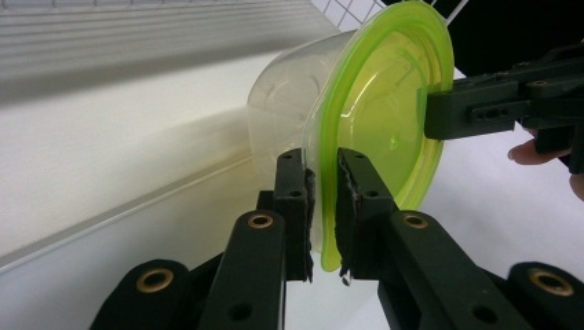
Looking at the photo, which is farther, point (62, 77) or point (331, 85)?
point (62, 77)

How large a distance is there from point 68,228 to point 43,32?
0.135 metres

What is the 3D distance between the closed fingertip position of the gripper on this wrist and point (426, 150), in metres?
0.084

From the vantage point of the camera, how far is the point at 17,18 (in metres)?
0.184

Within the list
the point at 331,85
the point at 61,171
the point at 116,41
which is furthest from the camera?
the point at 116,41

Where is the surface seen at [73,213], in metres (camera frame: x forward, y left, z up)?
(0.138, 0.101, -0.023)

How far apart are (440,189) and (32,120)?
0.977ft

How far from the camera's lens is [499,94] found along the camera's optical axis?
0.138m

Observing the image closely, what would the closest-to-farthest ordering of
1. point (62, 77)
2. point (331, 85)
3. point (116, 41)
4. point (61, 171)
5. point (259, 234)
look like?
1. point (259, 234)
2. point (331, 85)
3. point (61, 171)
4. point (62, 77)
5. point (116, 41)

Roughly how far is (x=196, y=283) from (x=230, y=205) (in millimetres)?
123

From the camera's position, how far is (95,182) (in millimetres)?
149

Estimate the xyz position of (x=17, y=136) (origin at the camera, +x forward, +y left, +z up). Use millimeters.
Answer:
(146, 135, 14)

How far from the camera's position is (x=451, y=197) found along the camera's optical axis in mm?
272

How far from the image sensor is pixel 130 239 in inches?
6.03

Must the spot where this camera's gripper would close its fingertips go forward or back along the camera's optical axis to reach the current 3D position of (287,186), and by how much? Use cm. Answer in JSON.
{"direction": "back", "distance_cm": 3.1}

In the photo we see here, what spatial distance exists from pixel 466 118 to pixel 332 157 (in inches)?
2.95

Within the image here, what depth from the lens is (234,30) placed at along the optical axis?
264mm

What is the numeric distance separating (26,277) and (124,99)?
0.341ft

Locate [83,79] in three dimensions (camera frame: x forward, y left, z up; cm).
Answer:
(17.8, 12.6, 5.2)

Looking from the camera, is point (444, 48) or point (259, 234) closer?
point (259, 234)

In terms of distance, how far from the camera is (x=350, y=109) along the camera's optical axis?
0.133 metres

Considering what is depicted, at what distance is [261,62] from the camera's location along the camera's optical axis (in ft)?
0.832

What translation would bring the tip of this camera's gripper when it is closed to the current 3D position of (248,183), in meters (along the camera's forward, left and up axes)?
(0.085, 0.038, -0.005)

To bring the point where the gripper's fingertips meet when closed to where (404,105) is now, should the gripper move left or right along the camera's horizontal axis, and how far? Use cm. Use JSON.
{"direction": "right", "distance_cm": 4.6}

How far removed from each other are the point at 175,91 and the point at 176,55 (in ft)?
0.122

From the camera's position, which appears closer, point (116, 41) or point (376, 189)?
point (376, 189)

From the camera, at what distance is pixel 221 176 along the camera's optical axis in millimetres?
194
